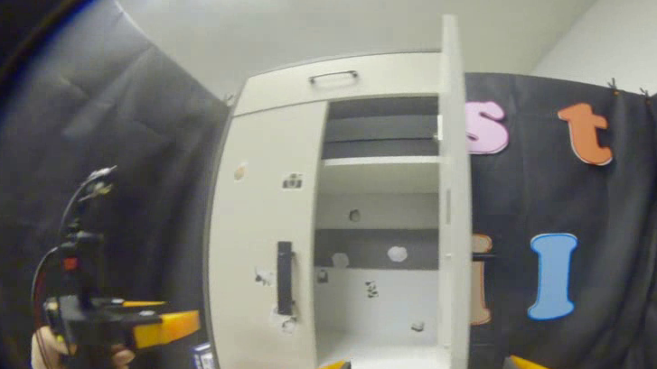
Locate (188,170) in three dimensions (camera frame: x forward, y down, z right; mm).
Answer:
(1067, -90, -568)

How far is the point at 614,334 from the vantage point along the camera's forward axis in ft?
1.484

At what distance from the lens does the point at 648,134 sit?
0.591 metres

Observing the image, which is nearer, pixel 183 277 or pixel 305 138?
pixel 305 138

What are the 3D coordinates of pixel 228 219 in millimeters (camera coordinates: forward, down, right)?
(563, 69, -207)

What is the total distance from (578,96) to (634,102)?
1.020 ft

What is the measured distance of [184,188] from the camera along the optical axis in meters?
1.041

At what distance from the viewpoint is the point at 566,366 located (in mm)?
494

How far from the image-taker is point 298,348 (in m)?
0.443

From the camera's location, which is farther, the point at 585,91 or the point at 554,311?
the point at 585,91

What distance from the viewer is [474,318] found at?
67.4cm

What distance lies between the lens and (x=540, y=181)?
743mm

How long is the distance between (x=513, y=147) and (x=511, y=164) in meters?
0.075

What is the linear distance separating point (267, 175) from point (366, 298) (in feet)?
1.545

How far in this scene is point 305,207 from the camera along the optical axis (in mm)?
516

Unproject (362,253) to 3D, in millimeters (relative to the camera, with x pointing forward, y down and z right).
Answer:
(788, 218, 94)

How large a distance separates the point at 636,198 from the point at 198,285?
158.2 centimetres

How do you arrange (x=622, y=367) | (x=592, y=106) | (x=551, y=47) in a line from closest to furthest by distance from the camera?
(x=622, y=367) → (x=592, y=106) → (x=551, y=47)

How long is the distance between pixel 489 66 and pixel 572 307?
2424 millimetres

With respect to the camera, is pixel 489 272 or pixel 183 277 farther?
pixel 183 277

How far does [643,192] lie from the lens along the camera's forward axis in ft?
1.798

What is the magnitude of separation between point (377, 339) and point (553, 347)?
57.3cm

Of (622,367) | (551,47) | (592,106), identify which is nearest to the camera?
(622,367)
